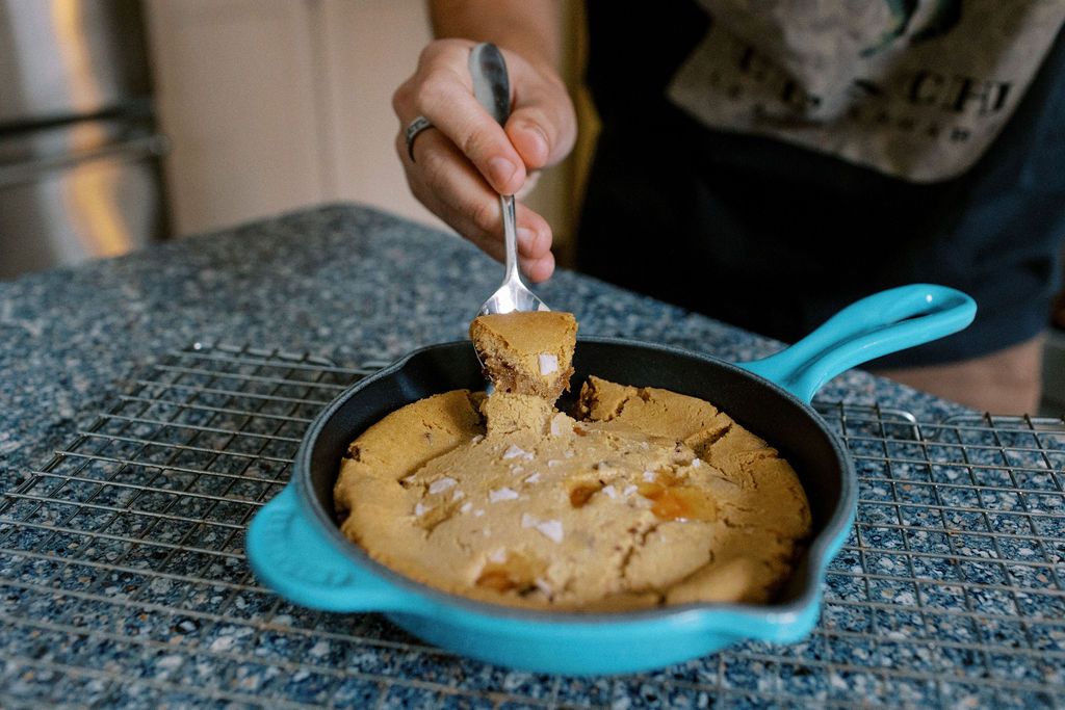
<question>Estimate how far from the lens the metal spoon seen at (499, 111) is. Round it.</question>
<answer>around 0.69 m</answer>
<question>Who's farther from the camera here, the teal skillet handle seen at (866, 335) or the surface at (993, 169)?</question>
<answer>the surface at (993, 169)</answer>
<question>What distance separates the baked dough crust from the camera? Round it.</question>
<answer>around 0.51 m</answer>
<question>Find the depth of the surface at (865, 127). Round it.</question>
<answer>around 0.79 m</answer>
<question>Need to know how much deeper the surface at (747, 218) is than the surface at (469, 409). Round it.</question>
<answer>around 0.25 m</answer>
